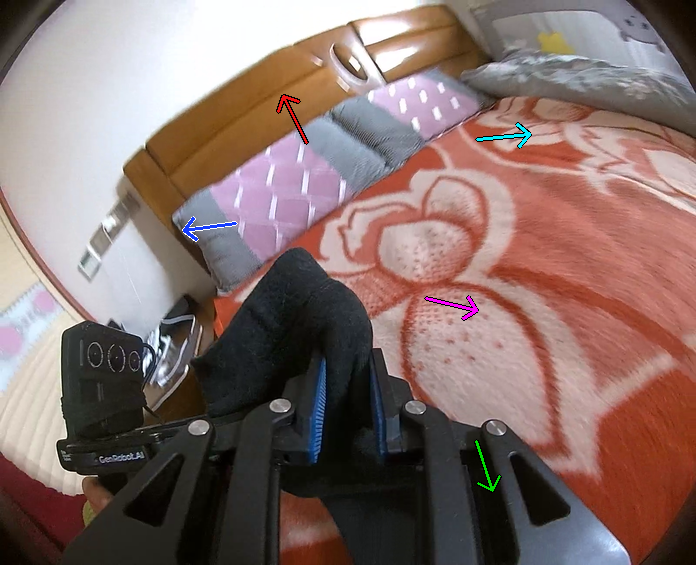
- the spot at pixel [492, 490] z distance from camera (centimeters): 4.6
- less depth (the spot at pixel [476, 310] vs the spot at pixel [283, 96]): spot at pixel [476, 310]
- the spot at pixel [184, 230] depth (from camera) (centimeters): 72.1
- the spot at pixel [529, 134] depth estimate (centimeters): 47.0
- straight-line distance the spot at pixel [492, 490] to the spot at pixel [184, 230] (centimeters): 89.5
